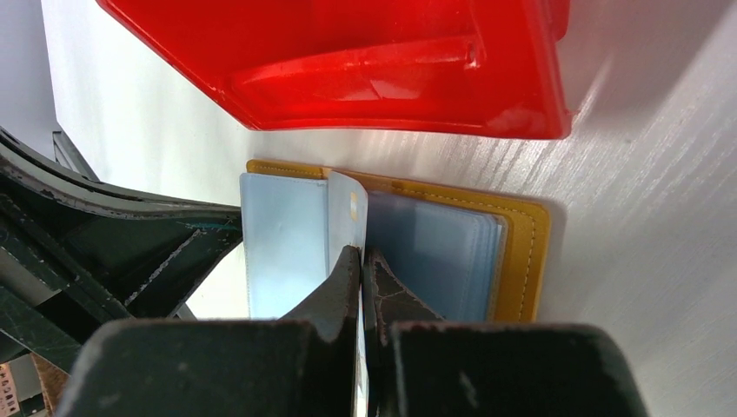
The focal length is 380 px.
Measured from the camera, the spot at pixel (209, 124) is 9.3 inches away.
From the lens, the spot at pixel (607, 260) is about 4.0 inches away.
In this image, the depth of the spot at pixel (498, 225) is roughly 4.6 inches.
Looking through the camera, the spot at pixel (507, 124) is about 3.2 inches away.
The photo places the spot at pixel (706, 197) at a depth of 3.4 inches.
